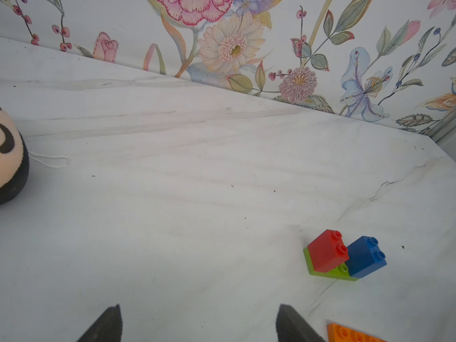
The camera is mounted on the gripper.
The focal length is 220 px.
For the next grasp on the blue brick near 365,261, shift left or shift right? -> right
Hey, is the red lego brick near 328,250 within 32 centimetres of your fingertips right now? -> yes
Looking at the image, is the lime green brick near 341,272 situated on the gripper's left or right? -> right
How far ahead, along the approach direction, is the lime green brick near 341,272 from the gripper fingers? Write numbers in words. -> thirteen centimetres
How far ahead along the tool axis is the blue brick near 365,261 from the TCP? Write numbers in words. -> thirteen centimetres
